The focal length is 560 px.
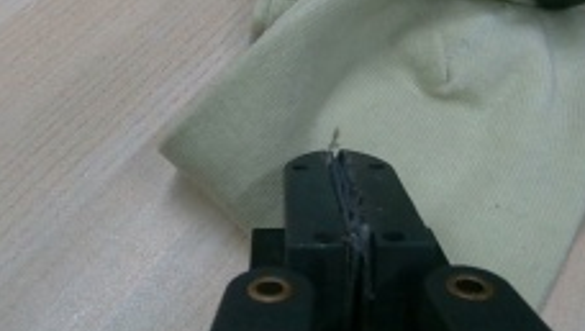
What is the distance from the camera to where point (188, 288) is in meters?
0.114

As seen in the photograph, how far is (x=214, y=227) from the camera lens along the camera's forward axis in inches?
4.64

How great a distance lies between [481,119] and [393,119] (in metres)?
0.020

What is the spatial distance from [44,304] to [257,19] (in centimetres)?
8.4

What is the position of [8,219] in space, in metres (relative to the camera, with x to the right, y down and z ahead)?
(-0.061, 0.011, 0.118)

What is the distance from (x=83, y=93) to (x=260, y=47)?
0.173 ft

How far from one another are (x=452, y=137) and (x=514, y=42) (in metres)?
0.028

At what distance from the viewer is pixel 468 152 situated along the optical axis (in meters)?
0.119

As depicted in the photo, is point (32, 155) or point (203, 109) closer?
point (203, 109)

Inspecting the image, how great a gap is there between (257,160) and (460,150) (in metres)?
0.044

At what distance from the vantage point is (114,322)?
4.35 inches

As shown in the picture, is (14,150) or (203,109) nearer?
(203,109)

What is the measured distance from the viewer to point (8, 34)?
5.49 inches

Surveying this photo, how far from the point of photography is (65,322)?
11.0cm

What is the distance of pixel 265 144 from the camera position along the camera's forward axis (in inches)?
4.27

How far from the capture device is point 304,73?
0.110m

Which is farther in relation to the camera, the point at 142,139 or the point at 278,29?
the point at 142,139

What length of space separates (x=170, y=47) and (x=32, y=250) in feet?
0.192

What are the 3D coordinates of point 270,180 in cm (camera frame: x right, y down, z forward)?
(-0.4, 0.3, 11.0)

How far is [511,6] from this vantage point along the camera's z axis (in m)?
0.131

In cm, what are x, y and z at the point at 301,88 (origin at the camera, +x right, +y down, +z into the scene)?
(0.2, -1.5, 11.0)
